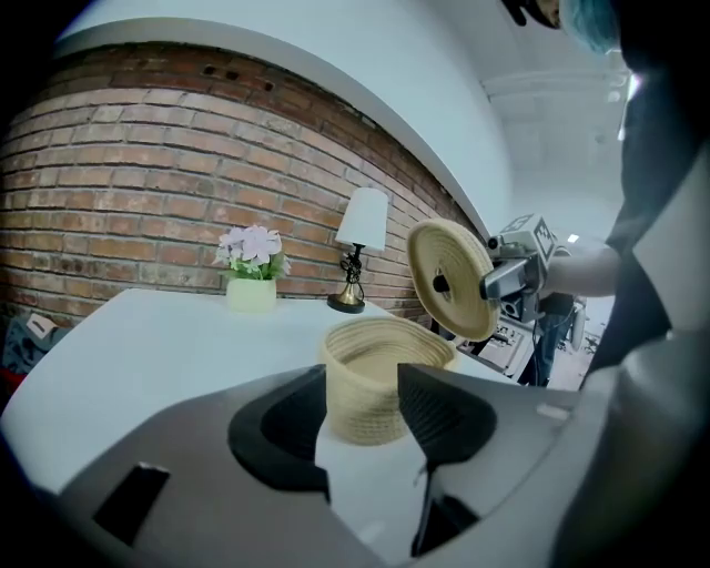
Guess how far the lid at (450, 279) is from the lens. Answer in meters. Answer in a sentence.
From where the picture was taken, the lid at (450, 279) is about 0.230 meters away.

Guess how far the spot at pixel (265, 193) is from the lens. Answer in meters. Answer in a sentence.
From where the picture was taken, the spot at pixel (265, 193) is about 0.396 meters away.

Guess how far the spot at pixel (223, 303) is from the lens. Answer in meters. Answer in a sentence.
From where the picture was taken, the spot at pixel (223, 303) is about 0.352 meters away.

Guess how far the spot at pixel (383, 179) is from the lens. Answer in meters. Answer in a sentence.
From where the picture was taken, the spot at pixel (383, 179) is about 0.616 meters away.

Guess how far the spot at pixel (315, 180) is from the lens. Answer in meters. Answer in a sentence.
From where the picture was taken, the spot at pixel (315, 180) is about 0.467 meters away.

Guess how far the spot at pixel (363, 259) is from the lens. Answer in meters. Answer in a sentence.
From where the picture was taken, the spot at pixel (363, 259) is about 0.665 meters away.

